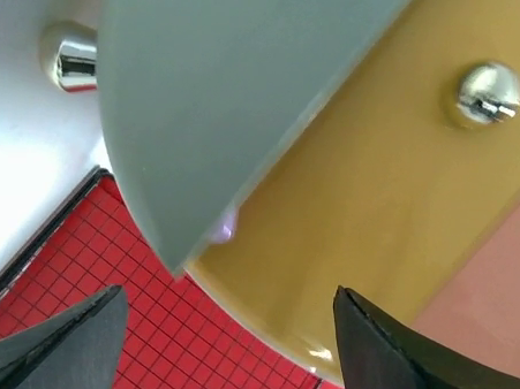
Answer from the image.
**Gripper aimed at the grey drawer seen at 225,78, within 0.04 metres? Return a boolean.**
False

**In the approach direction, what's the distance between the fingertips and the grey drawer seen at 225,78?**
Approx. 37 millimetres

